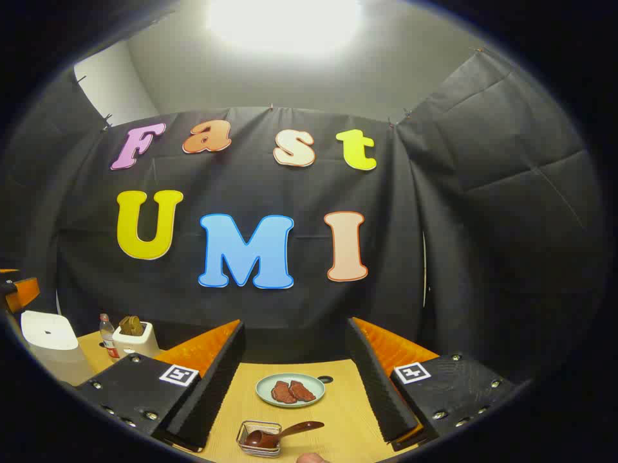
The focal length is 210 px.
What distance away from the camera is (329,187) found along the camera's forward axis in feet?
2.879

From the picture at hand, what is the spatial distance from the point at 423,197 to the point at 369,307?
586 mm

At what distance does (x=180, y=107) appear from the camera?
2177 mm

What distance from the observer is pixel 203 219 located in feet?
2.391

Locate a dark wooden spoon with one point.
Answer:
(286, 431)

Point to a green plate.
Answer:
(319,392)

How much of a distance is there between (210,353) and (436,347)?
2.763 feet

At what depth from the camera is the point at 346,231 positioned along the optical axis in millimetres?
835

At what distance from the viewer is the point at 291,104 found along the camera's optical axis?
1979 mm

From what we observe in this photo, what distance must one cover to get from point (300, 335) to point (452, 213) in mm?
800

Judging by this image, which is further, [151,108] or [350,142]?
[151,108]

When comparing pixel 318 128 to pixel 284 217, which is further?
pixel 318 128

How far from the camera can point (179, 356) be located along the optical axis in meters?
0.075

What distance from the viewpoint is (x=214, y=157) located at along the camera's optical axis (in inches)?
31.12

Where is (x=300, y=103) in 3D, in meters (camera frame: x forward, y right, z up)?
(1.941, -0.059, 1.665)

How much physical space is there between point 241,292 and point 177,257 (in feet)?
0.959

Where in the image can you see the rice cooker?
(50, 341)

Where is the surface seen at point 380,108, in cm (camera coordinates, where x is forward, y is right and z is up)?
(175.1, 79.0, 149.0)

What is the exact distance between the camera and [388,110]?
1754 millimetres

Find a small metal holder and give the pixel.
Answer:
[260, 442]

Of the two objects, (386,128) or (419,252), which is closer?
(419,252)
